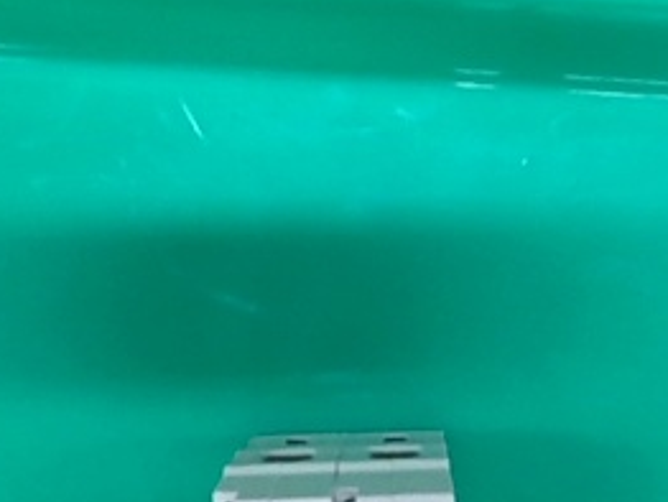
1. Give the depth of point (393, 465) relative to the camera. Answer in centimeters.
15.6 cm.
2. Give the depth of point (182, 279) relative to the camera. Answer in centimeters.
18.0 cm.
3. Give the depth of point (248, 421) relative to the camera. Answer in centimeters.
18.2 cm.
